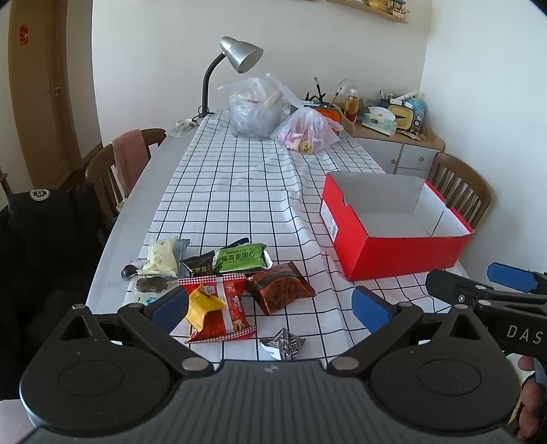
distance between the yellow packet located at 202,302 and the brown foil packet located at 274,287 ... 105 mm
proximity winner the red box located at 388,224 vs the grey desk lamp located at 242,54 ... the red box
width across the brown foil packet located at 274,287 ... 81 mm
